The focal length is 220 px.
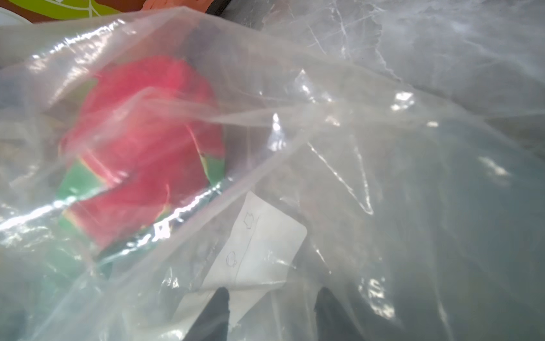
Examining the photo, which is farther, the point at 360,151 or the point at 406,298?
the point at 360,151

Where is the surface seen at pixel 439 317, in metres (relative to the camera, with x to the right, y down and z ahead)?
(0.065, 0.053, 0.083)

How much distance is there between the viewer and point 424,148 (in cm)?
11.0

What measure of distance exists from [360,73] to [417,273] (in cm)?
11.7

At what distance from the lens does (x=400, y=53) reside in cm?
14.0

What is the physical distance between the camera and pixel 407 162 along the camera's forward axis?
0.367 feet

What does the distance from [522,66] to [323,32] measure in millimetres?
128

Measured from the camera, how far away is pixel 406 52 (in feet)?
0.45

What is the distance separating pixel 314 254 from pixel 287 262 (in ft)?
0.05

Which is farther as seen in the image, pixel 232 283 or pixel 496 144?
pixel 232 283

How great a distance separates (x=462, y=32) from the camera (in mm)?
125

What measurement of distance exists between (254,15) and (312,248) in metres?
0.26

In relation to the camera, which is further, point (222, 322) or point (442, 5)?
point (442, 5)

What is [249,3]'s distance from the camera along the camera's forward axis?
28.4cm

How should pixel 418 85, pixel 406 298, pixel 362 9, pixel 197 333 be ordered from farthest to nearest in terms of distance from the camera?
pixel 362 9, pixel 418 85, pixel 406 298, pixel 197 333

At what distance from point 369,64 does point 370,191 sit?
0.09 metres

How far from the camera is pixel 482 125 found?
10.2cm

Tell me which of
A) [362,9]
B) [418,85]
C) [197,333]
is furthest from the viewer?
[362,9]

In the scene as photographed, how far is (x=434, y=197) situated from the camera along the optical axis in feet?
0.33

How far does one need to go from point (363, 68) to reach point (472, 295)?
0.13 metres

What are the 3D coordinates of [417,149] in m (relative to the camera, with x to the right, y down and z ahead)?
(0.074, -0.010, 0.112)

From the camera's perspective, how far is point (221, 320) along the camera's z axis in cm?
8.1

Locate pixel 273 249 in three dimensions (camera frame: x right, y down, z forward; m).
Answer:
(0.001, 0.043, 0.125)
